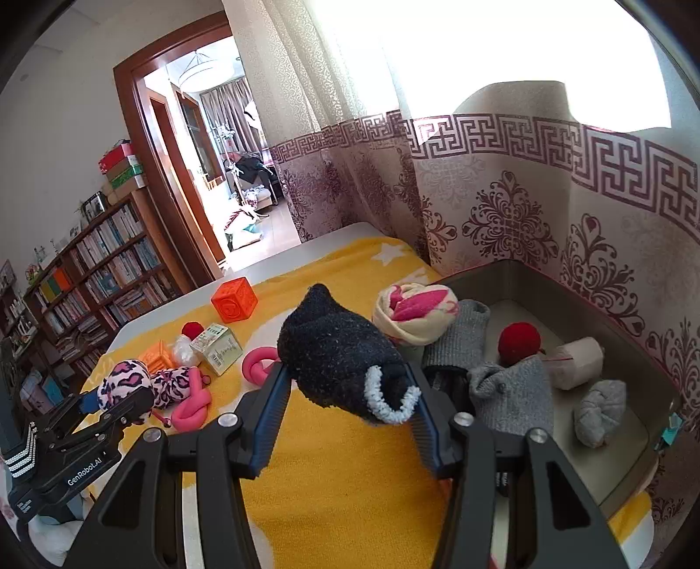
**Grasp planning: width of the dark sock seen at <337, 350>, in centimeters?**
4.2

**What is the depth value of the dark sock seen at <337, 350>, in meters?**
0.106

